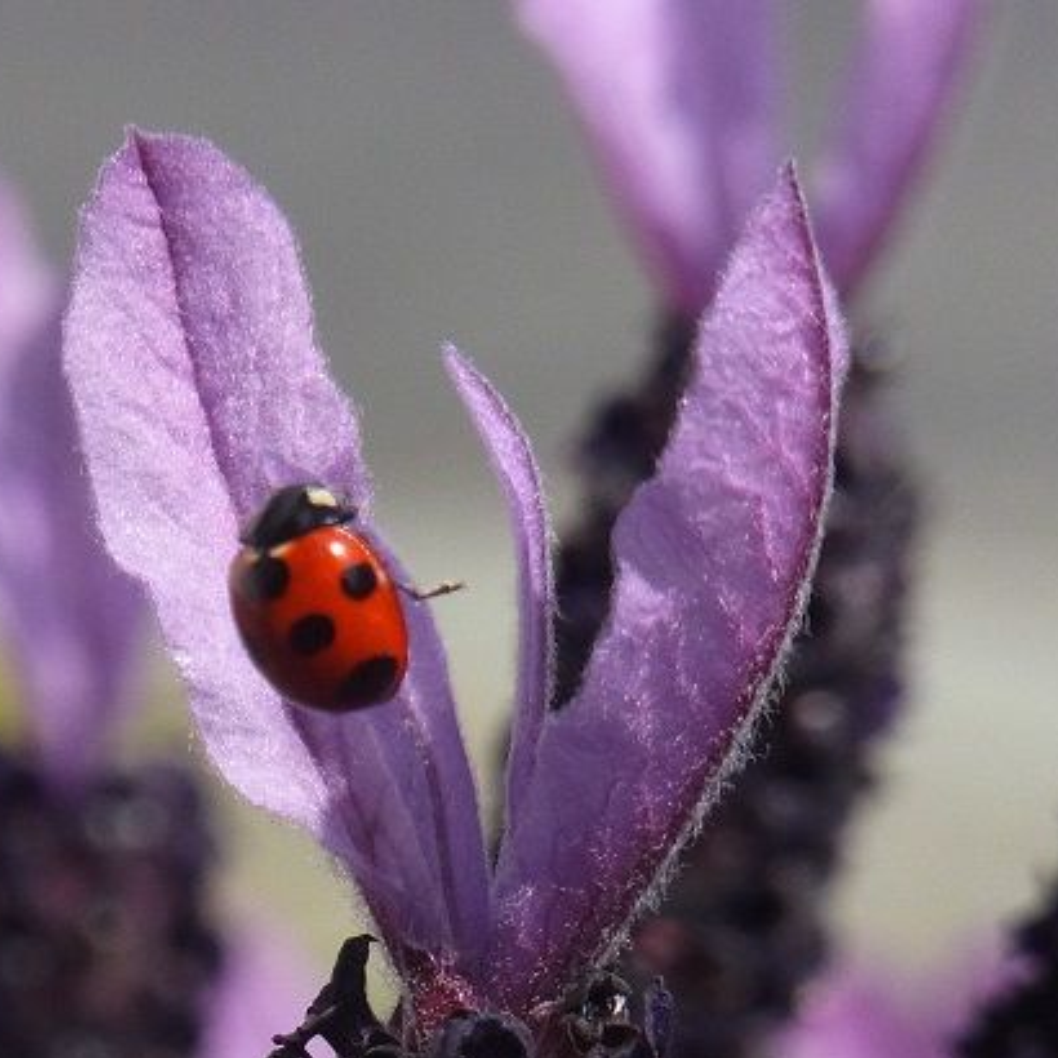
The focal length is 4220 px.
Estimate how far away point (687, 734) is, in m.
0.133
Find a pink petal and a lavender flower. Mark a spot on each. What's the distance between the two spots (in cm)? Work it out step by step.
Pink petal: at (682, 618), depth ≈ 13.2 cm
Lavender flower: at (509, 1030), depth ≈ 13.4 cm
Difference in the image plane ≈ 1.4 cm
Depth difference = 13.4 - 13.2 = 0.2 cm
Straight-line distance = sqrt(difference in the image plane^2 + depth difference^2) = sqrt(1.4^2 + 0.2^2) = 1.4 cm
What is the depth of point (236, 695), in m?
0.138
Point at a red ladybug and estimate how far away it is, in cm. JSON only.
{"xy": [318, 605], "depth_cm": 13.0}
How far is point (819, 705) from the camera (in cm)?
20.0
